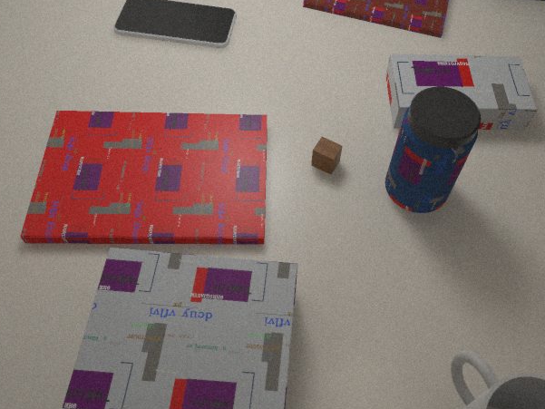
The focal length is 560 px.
depth of the mug at <513, 397>	45 cm
distance from camera to the box at <467, 75>	66 cm
depth of pixel <88, 153>	62 cm
point-to-point distance the box at <467, 75>–the mug at <513, 397>	38 cm
further back: pixel <94, 136> or pixel <450, 17>	Pixel <450, 17>
pixel <147, 227> vs pixel <82, 38> nearer	Pixel <147, 227>
pixel <177, 113> distance to camera	65 cm
